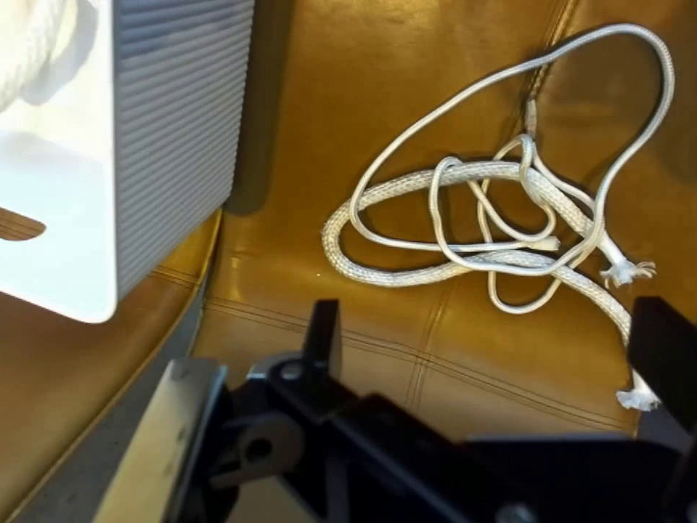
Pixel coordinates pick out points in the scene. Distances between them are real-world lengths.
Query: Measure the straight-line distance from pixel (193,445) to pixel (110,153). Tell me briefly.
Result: 20.6 cm or so.
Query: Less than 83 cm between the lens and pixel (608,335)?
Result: Yes.
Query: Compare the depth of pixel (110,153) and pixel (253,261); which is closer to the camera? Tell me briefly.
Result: The closer one is pixel (110,153).
